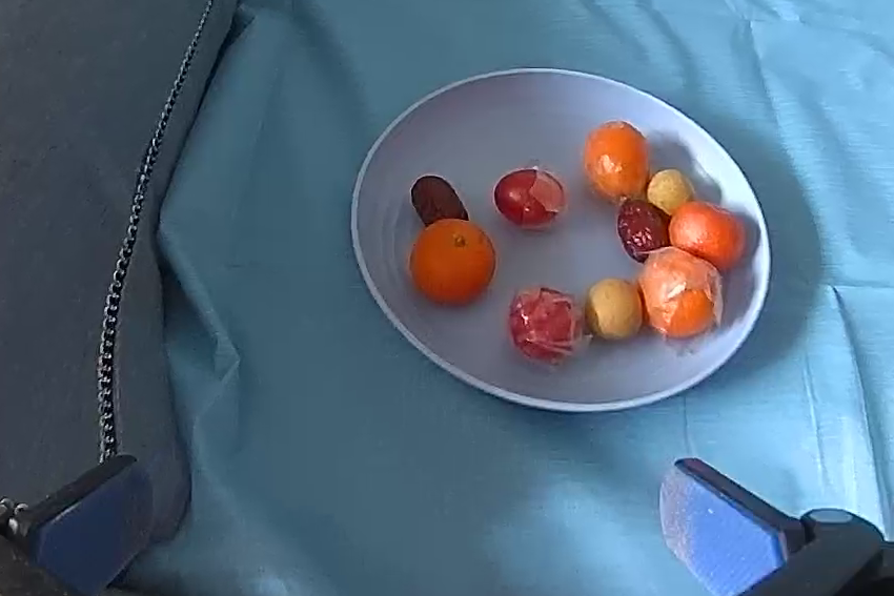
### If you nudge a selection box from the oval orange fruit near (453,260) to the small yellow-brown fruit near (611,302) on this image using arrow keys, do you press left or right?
Right.

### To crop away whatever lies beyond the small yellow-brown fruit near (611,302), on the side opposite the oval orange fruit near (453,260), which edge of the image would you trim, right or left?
Right.

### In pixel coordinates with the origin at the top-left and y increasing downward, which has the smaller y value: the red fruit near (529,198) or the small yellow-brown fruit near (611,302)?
The red fruit.

